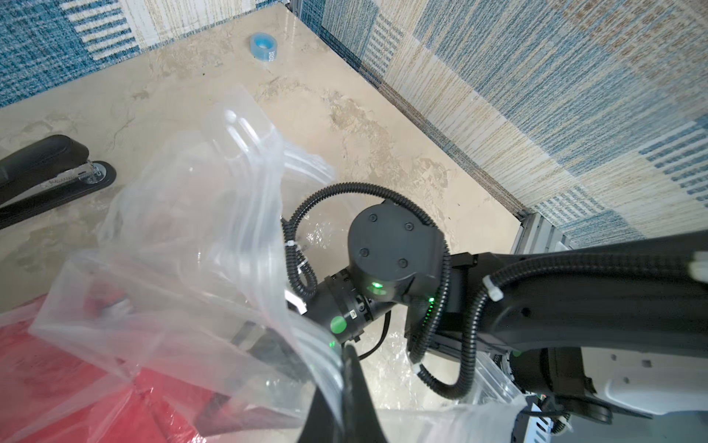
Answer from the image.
The surface at (333, 355) and the surface at (442, 122): which one is nearer to the camera? Answer: surface at (333, 355)
Work out how far the surface at (147, 40) is from the camera's viewpoint. (Unit: m) Round it. Digits only. Answer: 0.43
Now find how far the surface at (147, 40) is from the surface at (354, 369). (Unit: m) Round it. Digits only. Answer: 0.59
How much farther from the viewer is the surface at (610, 228) than the surface at (354, 369), in m? Round it. Digits only. Answer: 0.39
Which is the more distant of the surface at (433, 308) and the surface at (441, 165)? Answer: surface at (441, 165)
what is distance between the surface at (442, 122) and the surface at (610, 228)
(Unit: m) Round it. Digits only. Answer: 0.37
Measure how far the surface at (433, 308) and the surface at (441, 165) are from each other. (Unit: m) Round it. Digits only. Answer: 0.39
